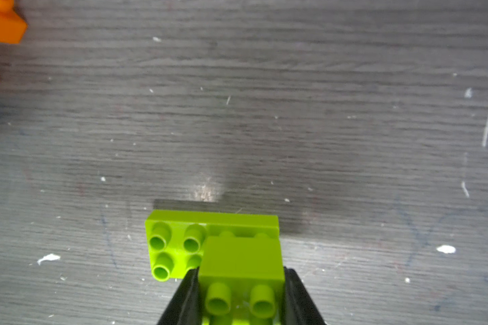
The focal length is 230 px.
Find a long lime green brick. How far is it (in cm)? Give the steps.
Location: (180, 231)
Edges: (148, 247), (279, 229)
Size in pixels = √((279 - 148)² + (247 - 229)²) = 132 px
Physical size ≈ 5.9 cm
Depth = focal length · physical size / size in pixels = 230 · 5.9 / 132 = 10.3 cm
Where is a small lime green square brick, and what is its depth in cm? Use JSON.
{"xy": [240, 270], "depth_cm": 8.6}
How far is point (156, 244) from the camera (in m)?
0.103
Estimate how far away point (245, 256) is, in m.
0.092
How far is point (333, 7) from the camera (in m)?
0.081
